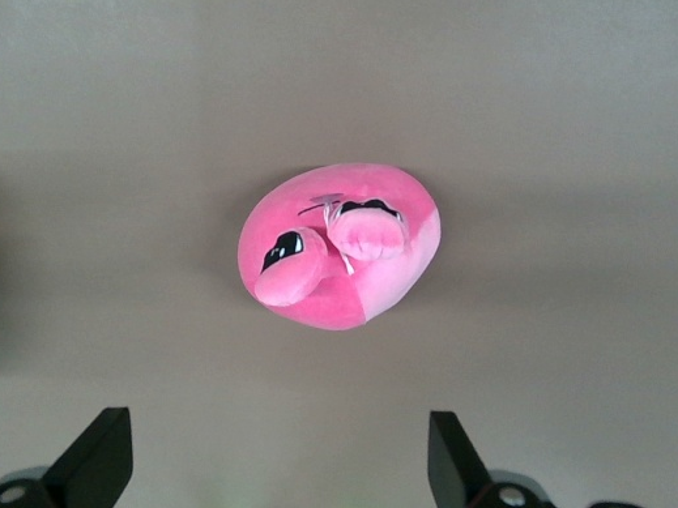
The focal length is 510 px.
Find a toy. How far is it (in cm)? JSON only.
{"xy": [337, 243], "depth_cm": 34.9}
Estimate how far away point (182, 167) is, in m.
0.517
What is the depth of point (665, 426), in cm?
59.9
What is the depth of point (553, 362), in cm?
57.6
